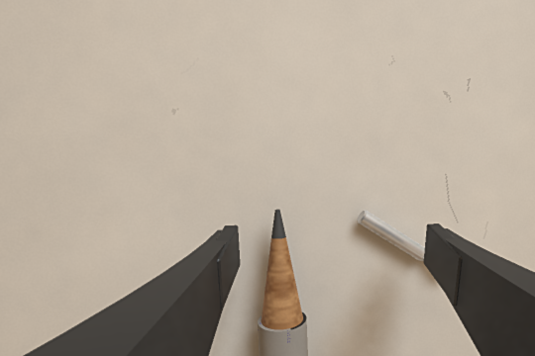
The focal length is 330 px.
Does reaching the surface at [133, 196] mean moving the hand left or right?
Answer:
Going by the photo, left.
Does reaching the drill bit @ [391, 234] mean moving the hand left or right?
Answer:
Going by the photo, right.
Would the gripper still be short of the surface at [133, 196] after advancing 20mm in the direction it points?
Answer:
no
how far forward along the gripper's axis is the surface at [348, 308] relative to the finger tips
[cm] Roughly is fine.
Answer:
1cm.
